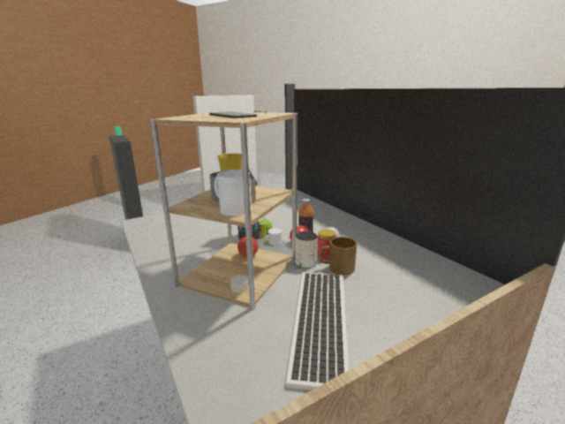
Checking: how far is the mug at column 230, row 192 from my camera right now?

85.1 cm

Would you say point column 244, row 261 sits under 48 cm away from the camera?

no

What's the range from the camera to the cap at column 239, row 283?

96.4 cm

